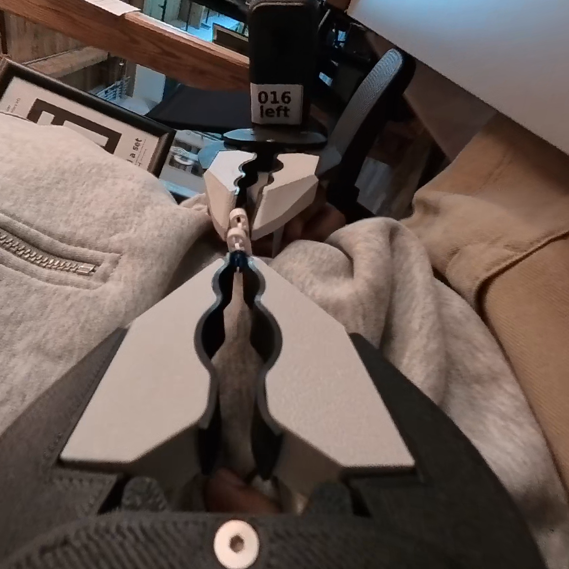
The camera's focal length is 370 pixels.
closest to cam between pixel (x=146, y=326) and pixel (x=325, y=479)? Answer in a sentence.
Pixel (x=325, y=479) is closest.
closest to cam between pixel (x=392, y=454) and pixel (x=58, y=285)? Answer in a sentence.
Pixel (x=392, y=454) is closest.
closest to cam between pixel (x=267, y=122) and pixel (x=201, y=507)? Answer in a sentence.
Pixel (x=201, y=507) is closest.
If I'm looking through this camera, how far away is pixel (x=234, y=168)? Tell me briefly.
20.6 cm or so.
Give an estimate of the distance between pixel (x=392, y=454) and pixel (x=201, y=507). Tell me briefly.
Looks like 7.4 cm.
